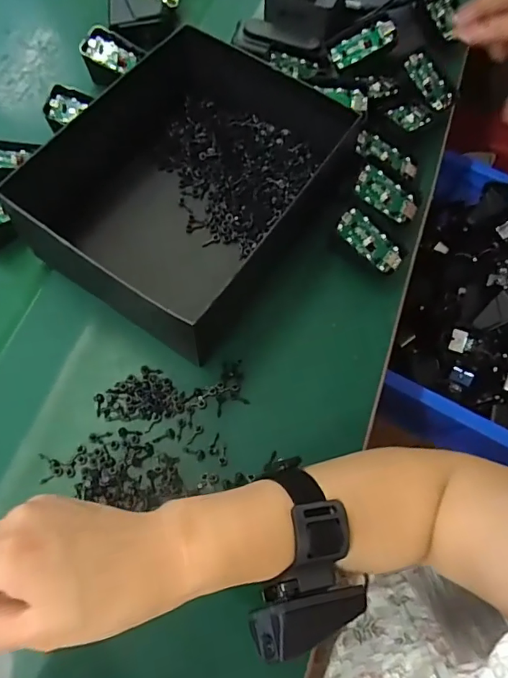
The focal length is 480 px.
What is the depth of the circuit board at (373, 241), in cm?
42.8
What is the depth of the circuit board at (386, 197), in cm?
44.8
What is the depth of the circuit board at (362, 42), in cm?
49.5
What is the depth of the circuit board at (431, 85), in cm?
50.4
